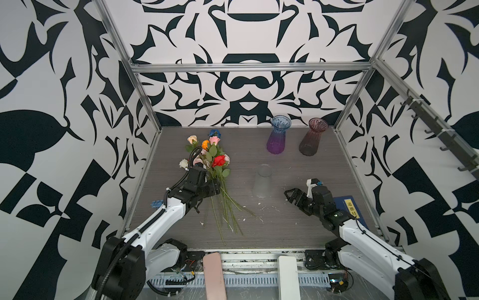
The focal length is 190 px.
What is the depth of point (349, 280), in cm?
71.3
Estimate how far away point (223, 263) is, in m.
0.77
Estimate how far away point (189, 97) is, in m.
1.12
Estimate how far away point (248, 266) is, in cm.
74.5
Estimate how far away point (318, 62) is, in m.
0.97
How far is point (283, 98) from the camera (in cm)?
113.5
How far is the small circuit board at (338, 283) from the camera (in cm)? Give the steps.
Edges: (329, 283), (348, 283)
Actual size ≈ 6.8 cm
Apparent size = 348 - 329 = 19 px
Distance = focal length × actual size / apparent size = 190 × 6.8 / 19 = 68.0 cm
